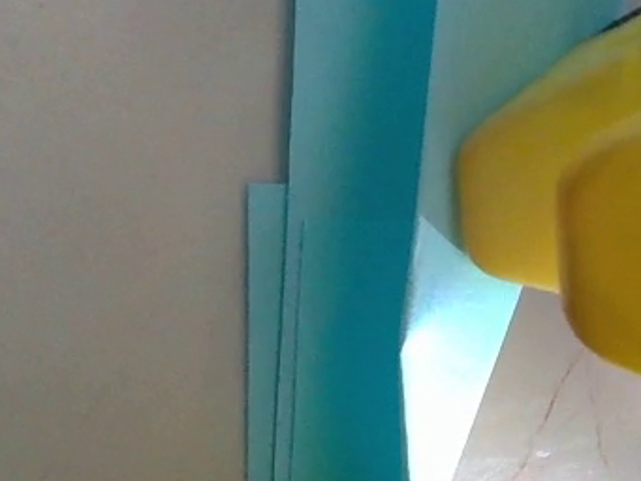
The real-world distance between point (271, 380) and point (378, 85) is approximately 3.7 centimeters.
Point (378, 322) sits 9.4 centimeters from the camera.
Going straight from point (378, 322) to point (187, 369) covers 2.6 centimeters.
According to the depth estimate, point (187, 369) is 7.9 centimeters from the camera.
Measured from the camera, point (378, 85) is 9.1 centimeters away.
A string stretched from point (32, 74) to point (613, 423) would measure 12.2 centimeters.
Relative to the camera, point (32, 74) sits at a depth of 6.8 centimeters.
